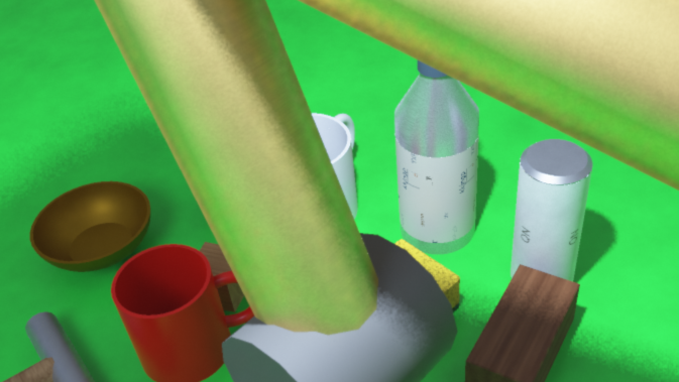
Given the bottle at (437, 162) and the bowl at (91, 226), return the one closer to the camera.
The bottle
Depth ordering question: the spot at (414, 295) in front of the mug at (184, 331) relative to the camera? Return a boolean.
True
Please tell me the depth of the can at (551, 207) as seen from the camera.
~0.577 meters
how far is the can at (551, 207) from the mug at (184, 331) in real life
~0.291 meters
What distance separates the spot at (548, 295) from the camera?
~0.593 meters
